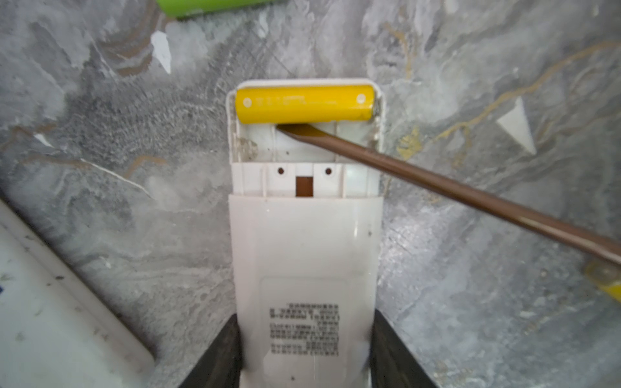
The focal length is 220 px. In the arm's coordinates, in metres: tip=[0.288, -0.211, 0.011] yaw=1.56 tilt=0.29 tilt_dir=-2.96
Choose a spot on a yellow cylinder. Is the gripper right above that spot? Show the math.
Yellow cylinder: at (296, 104)
Where the gripper would land: (301, 326)
Offset right in the image ≈ -0.002 m
Offset up in the image ≈ 0.082 m
Image right, in the arm's axes = (cos(yaw), sin(yaw)) = (cos(1.56), sin(1.56)) = (0.011, 1.000)
Image up, in the arm's axes = (-sin(yaw), cos(yaw)) = (-1.000, 0.011)
Move = offset right × image right + offset up × image up = -0.002 × (0.011, 1.000) + 0.082 × (-1.000, 0.011) = (-0.082, -0.001) m
Goal = tip + move = (0.288, -0.211) + (-0.082, -0.001) = (0.206, -0.212) m
Distance to move = √((-0.082)² + (-0.001)²) = 0.082 m
Lined up (within 0.02 m)? 0.082 ≥ 0.02, so no
